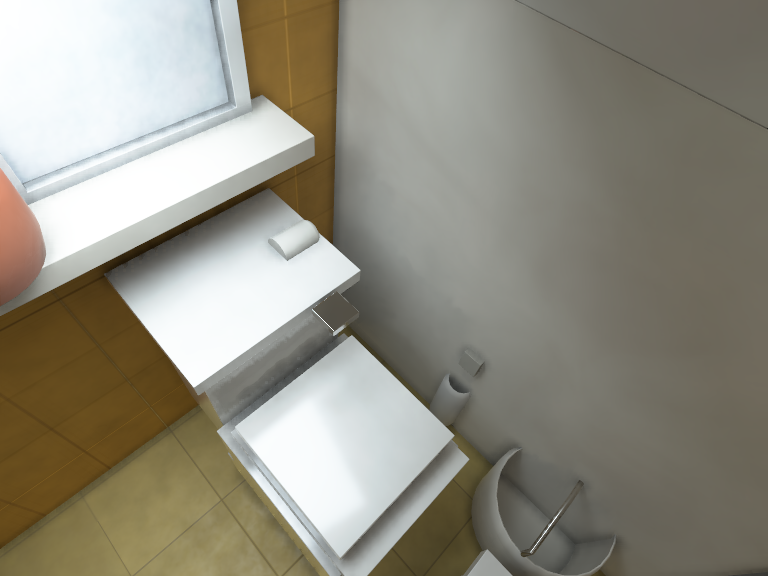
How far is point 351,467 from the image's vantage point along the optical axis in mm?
1018

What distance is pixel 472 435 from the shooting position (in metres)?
1.618

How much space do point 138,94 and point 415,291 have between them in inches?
33.57

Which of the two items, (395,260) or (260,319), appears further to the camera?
(395,260)

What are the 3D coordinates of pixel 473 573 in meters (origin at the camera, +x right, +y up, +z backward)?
(0.227, -0.723, -1.166)

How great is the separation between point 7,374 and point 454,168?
1.035m

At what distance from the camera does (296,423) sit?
1060 mm

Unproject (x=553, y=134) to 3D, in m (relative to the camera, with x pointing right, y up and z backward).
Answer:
(0.285, 0.258, -0.774)

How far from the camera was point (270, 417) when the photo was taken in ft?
3.483

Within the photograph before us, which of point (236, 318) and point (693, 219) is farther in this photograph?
point (236, 318)

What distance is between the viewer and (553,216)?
2.837 ft

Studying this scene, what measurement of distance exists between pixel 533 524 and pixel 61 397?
1.442 m

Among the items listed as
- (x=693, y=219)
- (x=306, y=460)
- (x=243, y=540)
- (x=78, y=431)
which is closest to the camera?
(x=693, y=219)

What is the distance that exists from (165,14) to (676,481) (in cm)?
133.2

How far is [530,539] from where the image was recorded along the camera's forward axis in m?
1.502

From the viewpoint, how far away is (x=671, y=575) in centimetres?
121.4

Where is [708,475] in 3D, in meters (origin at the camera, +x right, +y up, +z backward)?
(0.659, -0.381, -0.935)

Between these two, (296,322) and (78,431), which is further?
(78,431)

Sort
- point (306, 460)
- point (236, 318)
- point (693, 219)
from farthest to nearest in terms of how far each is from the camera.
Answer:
point (306, 460), point (236, 318), point (693, 219)

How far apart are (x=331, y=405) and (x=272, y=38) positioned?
79.7 centimetres

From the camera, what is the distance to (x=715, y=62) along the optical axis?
1.858ft

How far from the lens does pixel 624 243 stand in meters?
0.789

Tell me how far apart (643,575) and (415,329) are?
0.954 meters
